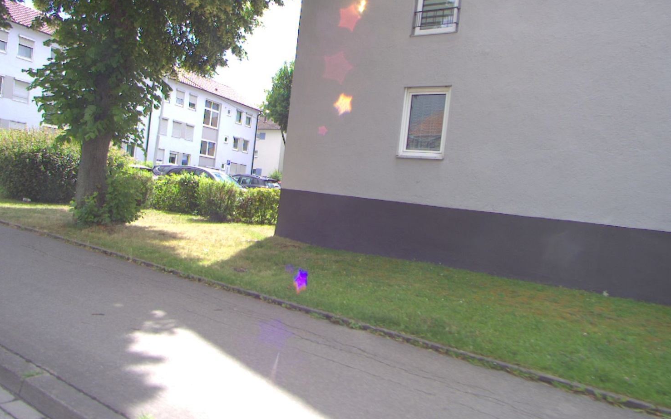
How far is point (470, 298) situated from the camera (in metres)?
6.46

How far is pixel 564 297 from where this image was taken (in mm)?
6834

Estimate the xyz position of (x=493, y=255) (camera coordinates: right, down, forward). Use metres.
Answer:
(2.87, 0.82, 8.46)

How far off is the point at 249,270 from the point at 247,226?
17.6 feet

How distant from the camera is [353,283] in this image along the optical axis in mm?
6774

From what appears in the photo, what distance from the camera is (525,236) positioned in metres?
8.21

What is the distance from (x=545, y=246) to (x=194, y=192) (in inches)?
411

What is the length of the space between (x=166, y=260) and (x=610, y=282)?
712cm

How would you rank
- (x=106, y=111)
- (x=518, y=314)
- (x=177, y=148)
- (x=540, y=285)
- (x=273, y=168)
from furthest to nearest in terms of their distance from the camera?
(x=273, y=168) > (x=177, y=148) > (x=106, y=111) > (x=540, y=285) > (x=518, y=314)

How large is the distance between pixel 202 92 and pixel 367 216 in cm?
3483

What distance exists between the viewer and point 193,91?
129 ft

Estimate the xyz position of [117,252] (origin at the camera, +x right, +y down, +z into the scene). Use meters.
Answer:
(-3.51, 0.68, 7.00)

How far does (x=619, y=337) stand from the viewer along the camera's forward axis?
5.33m

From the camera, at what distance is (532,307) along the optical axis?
20.5 feet

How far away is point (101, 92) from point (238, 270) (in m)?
4.89

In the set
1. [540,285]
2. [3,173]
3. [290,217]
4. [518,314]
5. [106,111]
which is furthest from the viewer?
[3,173]

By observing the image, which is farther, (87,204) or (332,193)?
(332,193)

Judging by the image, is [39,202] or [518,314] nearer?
[518,314]

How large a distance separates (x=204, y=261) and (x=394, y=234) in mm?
3968

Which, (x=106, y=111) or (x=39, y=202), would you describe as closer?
(x=106, y=111)

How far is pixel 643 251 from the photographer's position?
7.39 meters

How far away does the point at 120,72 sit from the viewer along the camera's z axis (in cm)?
895

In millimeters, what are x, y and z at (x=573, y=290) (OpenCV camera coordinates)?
(3825, 1260, 7549)
